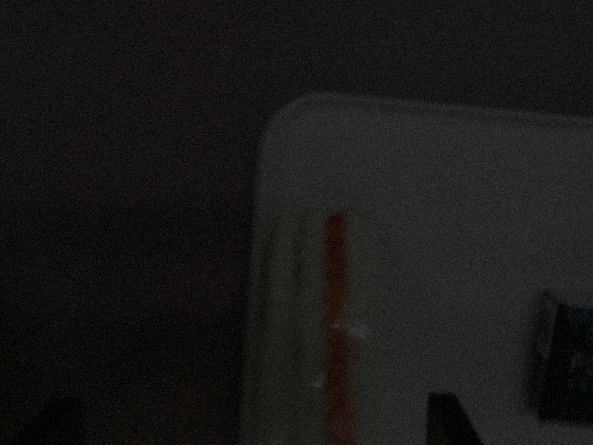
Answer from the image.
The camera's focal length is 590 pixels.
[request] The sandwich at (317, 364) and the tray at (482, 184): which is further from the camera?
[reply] the tray
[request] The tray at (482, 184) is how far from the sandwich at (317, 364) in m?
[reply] ~0.14 metres
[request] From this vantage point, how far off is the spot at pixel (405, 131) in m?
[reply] ~0.32 metres
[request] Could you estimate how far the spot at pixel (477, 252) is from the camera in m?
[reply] ~0.33 metres
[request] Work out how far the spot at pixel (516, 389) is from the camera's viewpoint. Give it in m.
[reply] ~0.35 metres
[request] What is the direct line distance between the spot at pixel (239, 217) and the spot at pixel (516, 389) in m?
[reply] ~0.20 metres
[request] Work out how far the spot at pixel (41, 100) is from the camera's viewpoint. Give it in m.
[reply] ~0.32 metres
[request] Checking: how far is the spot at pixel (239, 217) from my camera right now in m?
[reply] ~0.33 metres
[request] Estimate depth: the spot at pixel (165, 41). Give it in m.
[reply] ~0.32 metres
